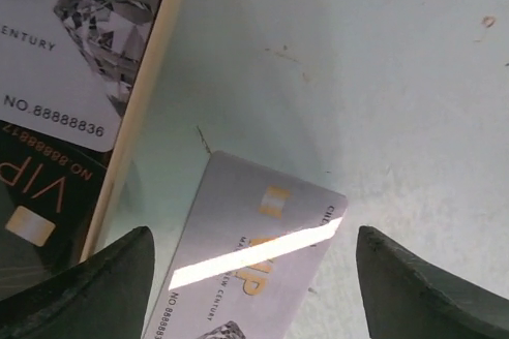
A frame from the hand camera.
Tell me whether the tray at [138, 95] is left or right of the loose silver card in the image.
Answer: left
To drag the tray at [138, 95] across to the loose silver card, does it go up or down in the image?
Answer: down
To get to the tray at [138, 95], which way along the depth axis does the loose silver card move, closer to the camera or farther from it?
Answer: closer
